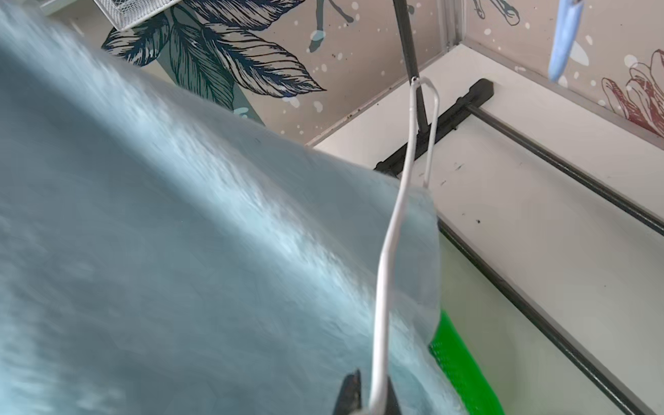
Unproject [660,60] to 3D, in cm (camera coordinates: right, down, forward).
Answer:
(45.0, -18.7, 41.7)

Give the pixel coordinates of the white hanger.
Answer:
(390, 252)

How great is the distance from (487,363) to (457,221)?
7.18 inches

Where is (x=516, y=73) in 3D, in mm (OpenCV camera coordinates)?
(346, -233, 599)

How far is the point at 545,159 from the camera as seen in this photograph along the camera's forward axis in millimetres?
484

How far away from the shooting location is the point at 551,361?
14.20 inches

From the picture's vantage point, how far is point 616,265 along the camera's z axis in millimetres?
384

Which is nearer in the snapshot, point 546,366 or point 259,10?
point 546,366

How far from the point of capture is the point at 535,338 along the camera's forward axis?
0.377 m

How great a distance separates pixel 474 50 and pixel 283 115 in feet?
1.349

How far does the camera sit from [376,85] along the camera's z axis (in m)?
0.753

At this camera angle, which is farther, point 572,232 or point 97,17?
point 97,17

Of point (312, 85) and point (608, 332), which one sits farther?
point (312, 85)

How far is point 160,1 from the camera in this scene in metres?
0.424

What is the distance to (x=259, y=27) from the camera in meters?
0.579

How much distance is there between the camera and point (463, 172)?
52.6cm

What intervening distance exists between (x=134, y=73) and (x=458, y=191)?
47.7 centimetres

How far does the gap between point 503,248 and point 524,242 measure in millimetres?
28
